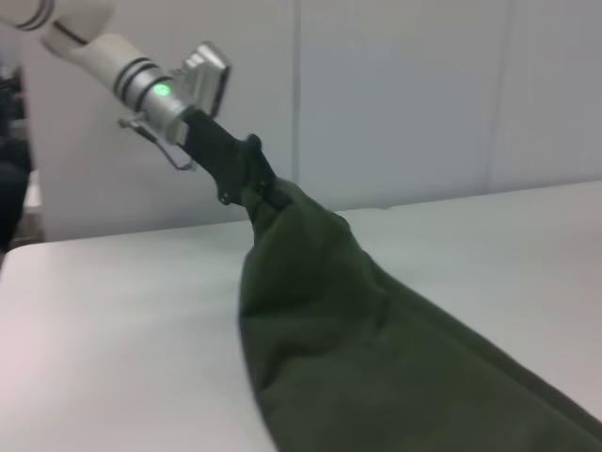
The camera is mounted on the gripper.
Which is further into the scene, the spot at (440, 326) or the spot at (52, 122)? the spot at (52, 122)
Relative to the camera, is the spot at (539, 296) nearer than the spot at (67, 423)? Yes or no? no
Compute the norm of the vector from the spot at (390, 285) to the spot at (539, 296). 6.7 inches
